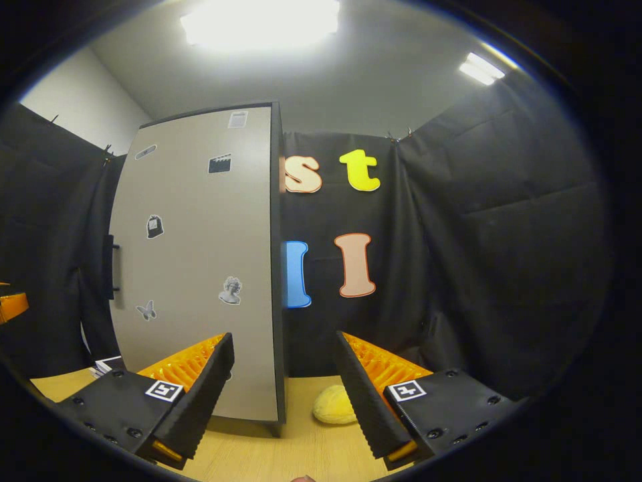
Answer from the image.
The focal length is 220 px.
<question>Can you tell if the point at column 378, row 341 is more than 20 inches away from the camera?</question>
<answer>yes</answer>
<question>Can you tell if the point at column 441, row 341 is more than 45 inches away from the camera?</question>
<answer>no</answer>
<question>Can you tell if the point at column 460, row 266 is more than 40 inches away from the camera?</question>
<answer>no</answer>
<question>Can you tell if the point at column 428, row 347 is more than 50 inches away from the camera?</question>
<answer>no</answer>
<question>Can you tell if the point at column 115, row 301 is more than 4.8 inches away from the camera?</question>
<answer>yes</answer>
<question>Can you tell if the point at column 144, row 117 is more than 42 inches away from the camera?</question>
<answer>yes</answer>
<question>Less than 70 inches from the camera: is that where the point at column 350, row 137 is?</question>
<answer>yes</answer>
